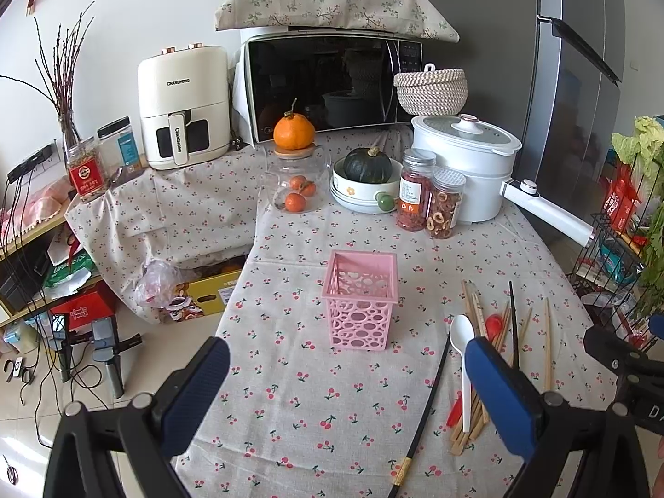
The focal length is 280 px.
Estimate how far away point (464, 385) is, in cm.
28.7
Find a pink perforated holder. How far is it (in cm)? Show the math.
Position in the image: (362, 287)
Endpoints: (357, 348), (362, 252)
Span in pixels = √((362 − 357)² + (348 − 252)²) = 96 px
Real span ≈ 11.7 cm
Distance from the camera = focal length × real span / span in pixels = 280 × 11.7 / 96 = 34.1 cm
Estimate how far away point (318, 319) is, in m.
0.38
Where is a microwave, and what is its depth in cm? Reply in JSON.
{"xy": [339, 73], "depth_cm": 55.7}
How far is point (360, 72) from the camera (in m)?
0.57
